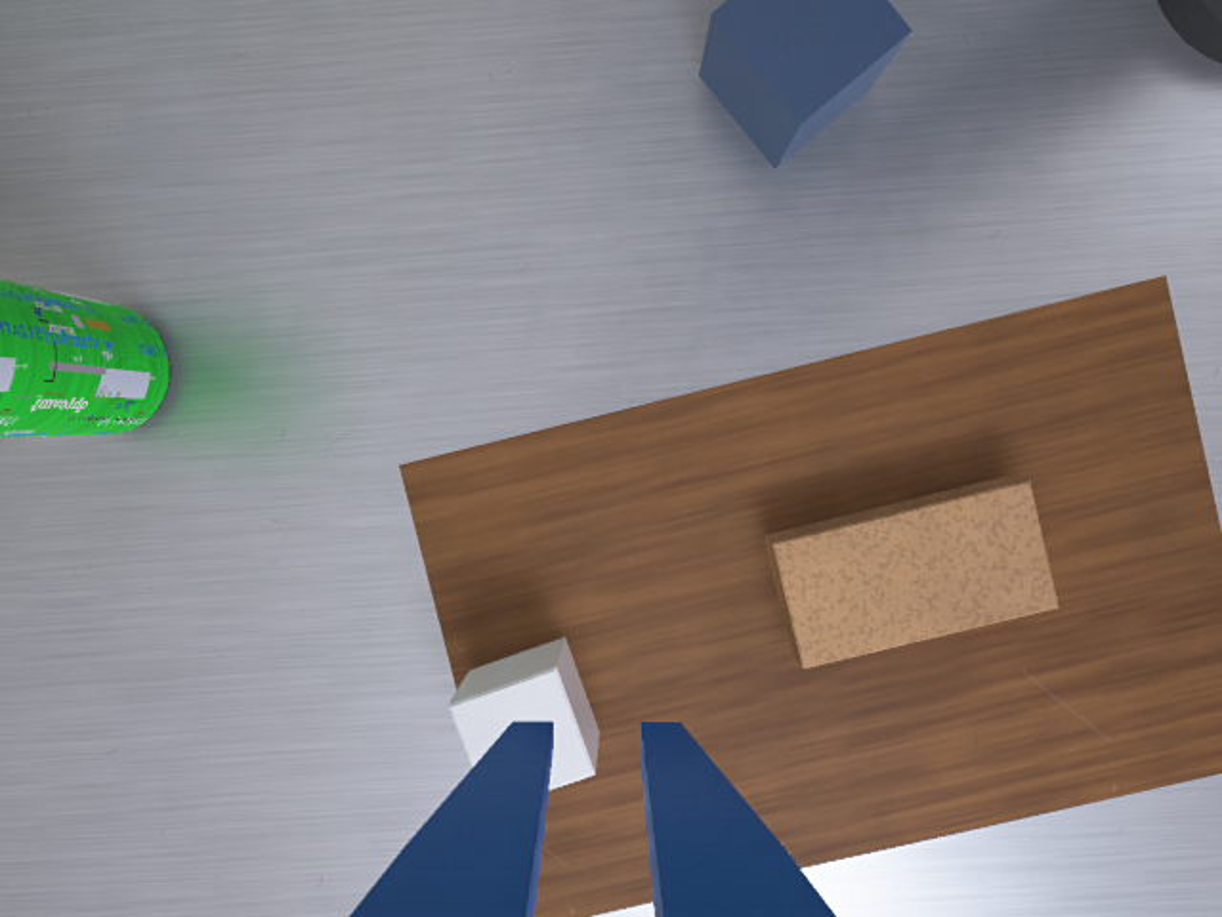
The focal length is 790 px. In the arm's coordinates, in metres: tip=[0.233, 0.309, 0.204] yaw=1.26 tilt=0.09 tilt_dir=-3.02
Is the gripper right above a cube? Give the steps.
Cube: pixel (529, 696)
Where the gripper would land: (615, 554)
Offset right in the image ≈ -0.030 m
Offset up in the image ≈ -0.045 m
Image right, in the arm's axes = (cos(yaw), sin(yaw)) = (cos(1.26), sin(1.26)) = (0.306, 0.952)
Image up, in the arm's axes = (-sin(yaw), cos(yaw)) = (-0.952, 0.306)
Move = offset right × image right + offset up × image up = -0.030 × (0.306, 0.952) + (-0.045) × (-0.952, 0.306) = (0.034, -0.042) m
Target = tip + move = (0.233, 0.309) + (0.034, -0.042) = (0.267, 0.267) m
Length of the move = √(0.034² + (-0.042)²) = 0.054 m
Lined up (within 0.02 m)? 0.054 ≥ 0.02, so no
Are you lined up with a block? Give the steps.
Block: pixel (797, 63)
Where the gripper would land: (615, 554)
Offset right in the image ≈ 0.060 m
Offset up in the image ≈ 0.176 m
Image right, in the arm's axes = (cos(yaw), sin(yaw)) = (cos(1.26), sin(1.26)) = (0.306, 0.952)
Image up, in the arm's axes = (-sin(yaw), cos(yaw)) = (-0.952, 0.306)
Move = offset right × image right + offset up × image up = 0.060 × (0.306, 0.952) + 0.176 × (-0.952, 0.306) = (-0.149, 0.111) m
Target = tip + move = (0.233, 0.309) + (-0.149, 0.111) = (0.084, 0.420) m
Length of the move = √((-0.149)² + 0.111²) = 0.186 m
Lined up (within 0.02 m)? 0.186 ≥ 0.02, so no
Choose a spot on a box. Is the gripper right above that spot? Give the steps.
Box: pixel (911, 572)
Where the gripper would land: (615, 554)
Offset right in the image ≈ 0.113 m
Offset up in the image ≈ -0.002 m
Image right, in the arm's axes = (cos(yaw), sin(yaw)) = (cos(1.26), sin(1.26)) = (0.306, 0.952)
Image up, in the arm's axes = (-sin(yaw), cos(yaw)) = (-0.952, 0.306)
Move = offset right × image right + offset up × image up = 0.113 × (0.306, 0.952) + (-0.002) × (-0.952, 0.306) = (0.036, 0.107) m
Target = tip + move = (0.233, 0.309) + (0.036, 0.107) = (0.269, 0.416) m
Length of the move = √(0.036² + 0.107²) = 0.113 m
Lined up (within 0.02 m)? 0.113 ≥ 0.02, so no
